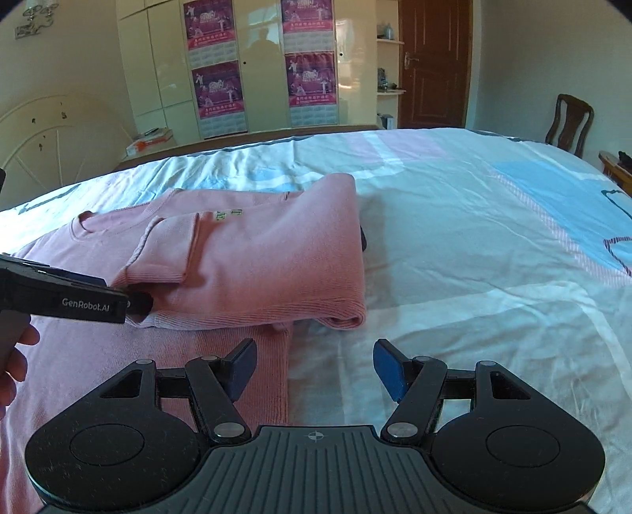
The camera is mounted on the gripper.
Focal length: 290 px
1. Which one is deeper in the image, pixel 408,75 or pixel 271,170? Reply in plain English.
Seen from the camera, of pixel 271,170 and pixel 408,75 the further one is pixel 408,75.
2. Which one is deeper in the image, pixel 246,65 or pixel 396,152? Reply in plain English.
Seen from the camera, of pixel 396,152 and pixel 246,65 the further one is pixel 246,65.
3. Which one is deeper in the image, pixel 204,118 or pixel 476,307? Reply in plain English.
Seen from the camera, of pixel 476,307 and pixel 204,118 the further one is pixel 204,118.
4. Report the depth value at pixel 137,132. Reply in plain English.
The distance from the camera to pixel 137,132 comes out to 202 centimeters.
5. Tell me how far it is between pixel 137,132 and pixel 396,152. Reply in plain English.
The segment joining pixel 137,132 and pixel 396,152 has a length of 255 centimeters.
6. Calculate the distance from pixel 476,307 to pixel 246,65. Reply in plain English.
Pixel 476,307 and pixel 246,65 are 242 centimeters apart.
